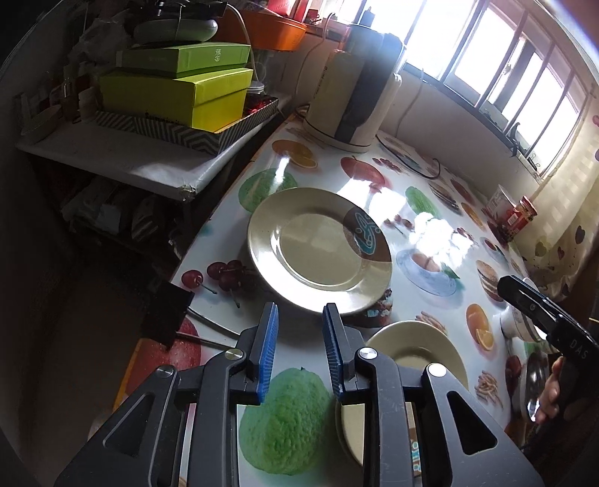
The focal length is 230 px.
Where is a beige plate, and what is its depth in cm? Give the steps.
Pixel: (317, 247)
Edge pixels: (254, 211), (384, 290)
Apparent size = √((384 − 254)² + (290 − 211)²) = 152 px
Actual size ≈ 14.6 cm
Distance from the camera = focal length × actual size ÷ apparent size = 230 × 14.6 ÷ 152 = 22.1 cm
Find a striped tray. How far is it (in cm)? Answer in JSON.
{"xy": [213, 142], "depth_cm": 26.9}
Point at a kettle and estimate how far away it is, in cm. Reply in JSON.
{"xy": [354, 105], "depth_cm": 27.4}
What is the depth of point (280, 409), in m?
0.141
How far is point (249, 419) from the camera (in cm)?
13.1
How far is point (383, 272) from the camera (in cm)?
21.8
